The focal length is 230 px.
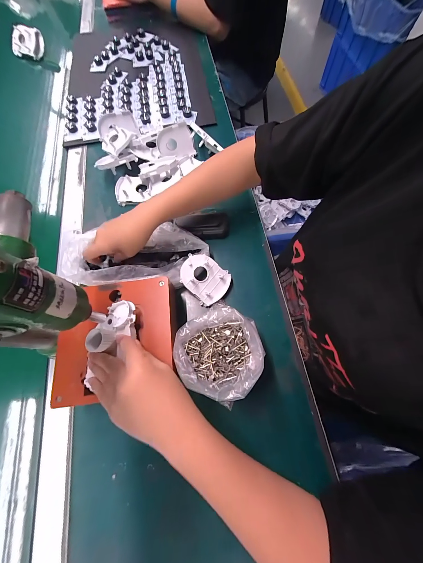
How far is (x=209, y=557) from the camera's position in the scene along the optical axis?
1.011 feet

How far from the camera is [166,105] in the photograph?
52.5cm

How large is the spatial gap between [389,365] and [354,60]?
1529 mm

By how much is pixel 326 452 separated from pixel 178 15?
1.086m

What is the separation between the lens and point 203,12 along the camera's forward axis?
0.575 m

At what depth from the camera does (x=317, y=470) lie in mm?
297

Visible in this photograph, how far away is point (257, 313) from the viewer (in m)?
0.377

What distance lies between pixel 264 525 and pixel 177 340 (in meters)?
0.190

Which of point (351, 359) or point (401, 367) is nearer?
point (401, 367)

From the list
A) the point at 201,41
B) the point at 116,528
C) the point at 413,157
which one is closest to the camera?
the point at 413,157

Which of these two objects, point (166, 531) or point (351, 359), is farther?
point (166, 531)

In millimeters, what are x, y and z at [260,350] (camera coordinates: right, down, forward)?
(60, 82, 277)

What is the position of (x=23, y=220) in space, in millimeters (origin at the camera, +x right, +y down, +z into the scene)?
(-164, -55, 201)

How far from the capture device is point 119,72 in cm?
56.5

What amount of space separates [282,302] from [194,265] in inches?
6.34

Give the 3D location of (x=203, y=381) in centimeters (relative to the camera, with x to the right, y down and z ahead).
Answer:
(-0.9, 12.1, 28.7)

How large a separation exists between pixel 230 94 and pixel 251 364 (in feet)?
3.229

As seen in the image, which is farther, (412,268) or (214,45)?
(214,45)

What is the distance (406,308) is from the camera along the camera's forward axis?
196mm

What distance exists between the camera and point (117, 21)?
65.8 cm

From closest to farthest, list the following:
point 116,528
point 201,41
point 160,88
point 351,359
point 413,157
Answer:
point 413,157
point 351,359
point 116,528
point 160,88
point 201,41

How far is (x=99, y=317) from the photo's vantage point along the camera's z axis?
0.275 meters

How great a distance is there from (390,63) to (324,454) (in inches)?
17.06
